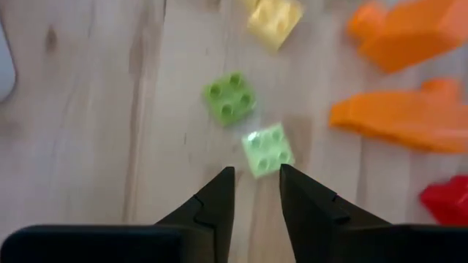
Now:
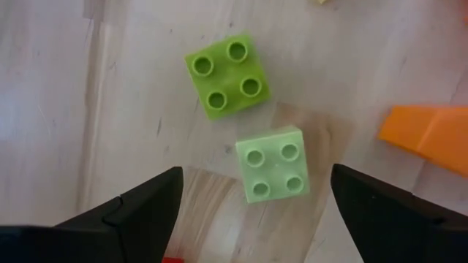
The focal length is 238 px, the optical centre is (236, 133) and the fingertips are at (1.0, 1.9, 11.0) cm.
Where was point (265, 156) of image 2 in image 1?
[263, 140]
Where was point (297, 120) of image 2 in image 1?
[277, 120]
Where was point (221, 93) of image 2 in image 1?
[229, 105]
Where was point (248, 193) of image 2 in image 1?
[255, 169]
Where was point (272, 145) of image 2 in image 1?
[265, 133]
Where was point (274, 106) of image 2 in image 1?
[260, 114]
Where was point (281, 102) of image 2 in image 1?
[264, 111]
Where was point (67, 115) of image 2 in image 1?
[117, 140]
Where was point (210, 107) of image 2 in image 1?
[223, 114]
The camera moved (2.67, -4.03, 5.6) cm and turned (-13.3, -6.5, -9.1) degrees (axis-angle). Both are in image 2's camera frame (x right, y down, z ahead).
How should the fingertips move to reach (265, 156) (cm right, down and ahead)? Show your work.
Match in image 1: (263, 140)
Lens distortion: small
Without the rotation = (263, 140) rotated by (13.3, 6.5, 9.1) degrees = (295, 90)
Parallax in y = 90 - 156 = -66 px
Pixels from centre = 90 - 133 = -43 px
Depth = (focal length * move down - pixels from centre * move ahead) / parallax = (238 * (-4.03) - (-43) * 5.6) / (-66) = (-959.14 - (-240.8)) / (-66) = -718.34 / (-66) = 10.9 cm
Right of the camera = (x - centre x) * depth / focal length = (265 - 236) * 10.9 / 238 = 1.3 cm
Down from the camera = (y - centre y) * depth / focal length = (156 - 133) * 10.9 / 238 = 1.1 cm
Offset = (right, down, depth) - fingertips = (1.3, 1.1, 10.9) - (1.0, 1.9, 11.0) = (0.3, -0.8, -0.1) cm
Would closing now pinch that exact spot? yes
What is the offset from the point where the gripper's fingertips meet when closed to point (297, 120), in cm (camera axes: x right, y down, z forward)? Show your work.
Match in image 1: (277, 120)
Lens distortion: small
Without the rotation = (277, 120) rotated by (13.3, 6.5, 9.1) degrees = (314, 71)
Parallax in y = 71 - 120 = -49 px
Pixels from centre = 71 - 133 = -62 px
Depth = (focal length * move down - pixels from centre * move ahead) / parallax = (238 * (-4.03) - (-62) * 5.6) / (-49) = (-959.14 - (-347.2)) / (-49) = -611.94 / (-49) = 12.5 cm
Right of the camera = (x - centre x) * depth / focal length = (297 - 236) * 12.5 / 238 = 3.2 cm
Down from the camera = (y - centre y) * depth / focal length = (120 - 133) * 12.5 / 238 = -0.7 cm
Offset = (right, down, depth) - fingertips = (3.2, -0.7, 12.5) - (1.0, 1.9, 11.0) = (2.2, -2.6, 1.5) cm
Would closing now pinch that exact spot? no
